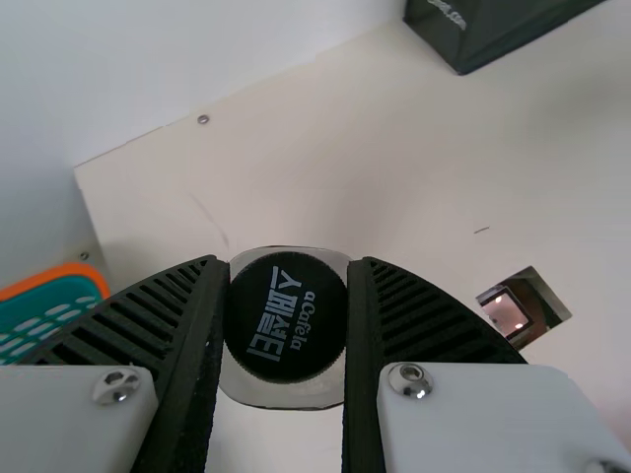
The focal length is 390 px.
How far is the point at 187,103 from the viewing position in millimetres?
485

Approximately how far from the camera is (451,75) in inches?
19.64

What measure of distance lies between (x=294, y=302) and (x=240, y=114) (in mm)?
429

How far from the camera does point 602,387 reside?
344 millimetres

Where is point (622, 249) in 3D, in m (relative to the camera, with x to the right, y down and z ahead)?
(0.317, 0.020, 0.393)

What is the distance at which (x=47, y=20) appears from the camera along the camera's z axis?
1.128 feet

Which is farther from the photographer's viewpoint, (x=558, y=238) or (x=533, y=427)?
(x=558, y=238)

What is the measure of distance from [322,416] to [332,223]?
194 mm

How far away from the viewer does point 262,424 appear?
13.76 inches

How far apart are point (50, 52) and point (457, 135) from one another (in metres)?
0.44

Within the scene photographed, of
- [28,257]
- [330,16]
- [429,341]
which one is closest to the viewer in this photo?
[429,341]

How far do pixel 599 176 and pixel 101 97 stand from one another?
1.850 ft

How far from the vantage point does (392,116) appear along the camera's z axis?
18.83 inches

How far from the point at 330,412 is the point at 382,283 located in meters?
0.28

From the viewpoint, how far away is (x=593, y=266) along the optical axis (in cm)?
38.8

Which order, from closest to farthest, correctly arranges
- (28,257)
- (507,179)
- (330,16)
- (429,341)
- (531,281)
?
(429,341)
(531,281)
(507,179)
(330,16)
(28,257)

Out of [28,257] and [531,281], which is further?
[28,257]

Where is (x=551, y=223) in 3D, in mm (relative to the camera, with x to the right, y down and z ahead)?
(253, -8, 409)

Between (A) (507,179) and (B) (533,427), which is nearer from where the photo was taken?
(B) (533,427)

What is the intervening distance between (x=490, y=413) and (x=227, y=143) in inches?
18.11

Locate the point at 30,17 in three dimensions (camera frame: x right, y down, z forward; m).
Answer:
(-0.251, -0.188, 0.336)

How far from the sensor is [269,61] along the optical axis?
1.630ft

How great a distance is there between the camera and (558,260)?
392 mm
